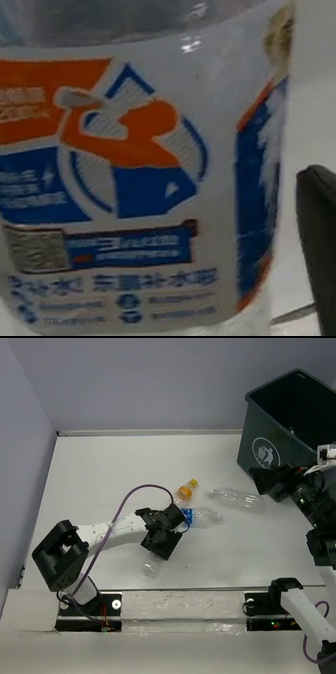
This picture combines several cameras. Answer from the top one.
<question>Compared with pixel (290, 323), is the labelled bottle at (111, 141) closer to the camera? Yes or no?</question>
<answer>yes</answer>
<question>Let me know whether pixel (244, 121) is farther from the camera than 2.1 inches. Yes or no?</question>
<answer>yes</answer>
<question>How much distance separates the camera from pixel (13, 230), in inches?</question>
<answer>~4.4 inches</answer>
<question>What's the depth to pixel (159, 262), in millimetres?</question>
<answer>~118 millimetres</answer>
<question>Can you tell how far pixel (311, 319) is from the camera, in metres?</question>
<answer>~0.241 metres</answer>
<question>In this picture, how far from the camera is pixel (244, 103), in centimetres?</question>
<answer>~10.1 centimetres</answer>
